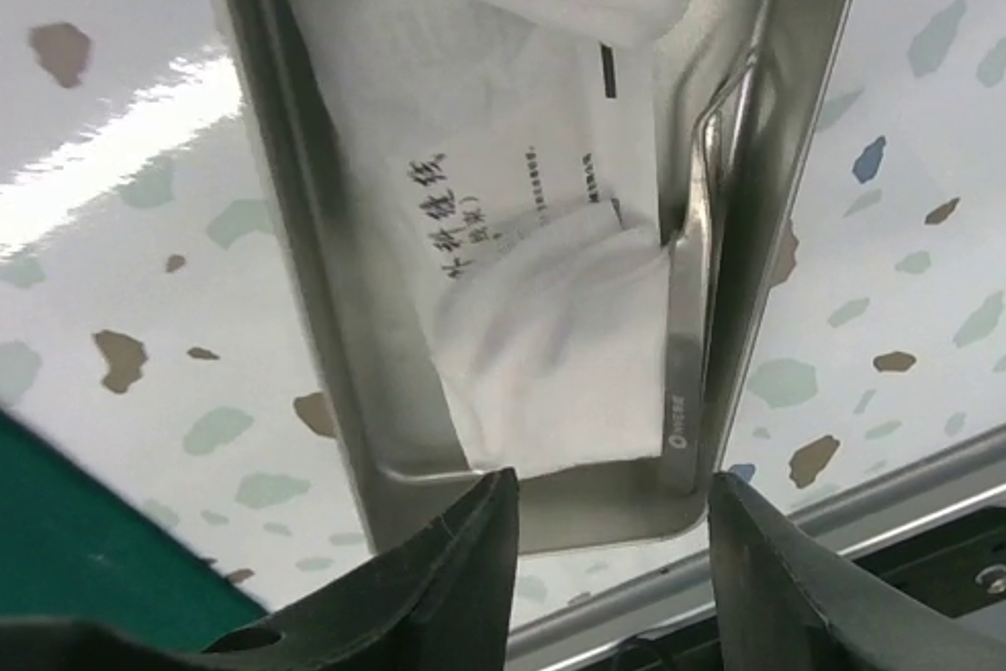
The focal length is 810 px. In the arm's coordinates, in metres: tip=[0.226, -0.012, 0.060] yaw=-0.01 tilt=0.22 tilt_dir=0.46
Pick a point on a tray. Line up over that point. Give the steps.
Tray: at (763, 19)
Spot straight below the gripper: (574, 334)
Gap right in the image: about 0.038 m
Gap up in the image: about 0.064 m
Image right, in the arm's axes = (cos(yaw), sin(yaw)) = (cos(-0.01), sin(-0.01)) = (1.000, -0.010)
Image up, in the arm's axes = (-sin(yaw), cos(yaw)) = (0.010, 1.000)
Move = gap right * image right + gap up * image up = 0.038 * (1.000, -0.010) + 0.064 * (0.010, 1.000) = (0.039, 0.064) m
New position = tip + move = (0.226, -0.012) + (0.039, 0.064) = (0.265, 0.052) m
Distance to move = sqrt(0.039^2 + 0.064^2) = 0.075 m
Lined up before the move (within 0.02 m)? 0.075 >= 0.02, so no
